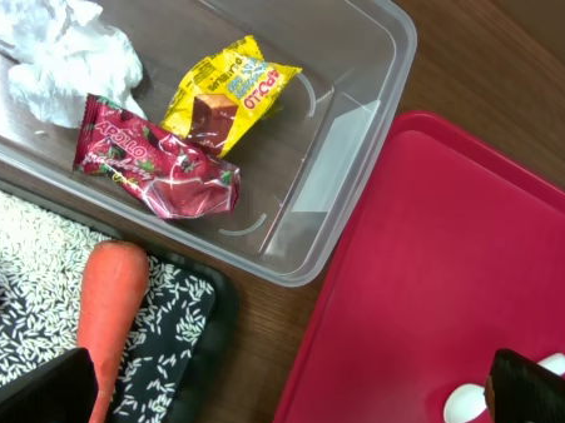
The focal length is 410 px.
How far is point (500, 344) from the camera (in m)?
0.39
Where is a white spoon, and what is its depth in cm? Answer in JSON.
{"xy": [465, 406], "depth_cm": 35.7}
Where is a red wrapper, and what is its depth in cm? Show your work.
Position in the image: (178, 179)
Opposite edges: (80, 130), (231, 209)
Apparent size = √((231 - 80)² + (209 - 130)²) = 170 px
Actual size ≈ 10.6 cm
Distance = focal length · actual size / apparent size = 410 · 10.6 / 170 = 25.6 cm
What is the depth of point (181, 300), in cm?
29.4
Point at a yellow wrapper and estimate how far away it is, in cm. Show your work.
Position in the image: (234, 83)
Opposite edges: (189, 139), (260, 51)
Apparent size = √((260 - 189)² + (139 - 51)²) = 113 px
Actual size ≈ 8.1 cm
Distance = focal length · actual size / apparent size = 410 · 8.1 / 113 = 29.4 cm
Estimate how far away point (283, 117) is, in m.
0.33
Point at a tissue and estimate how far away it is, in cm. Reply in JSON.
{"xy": [73, 51], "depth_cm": 24.5}
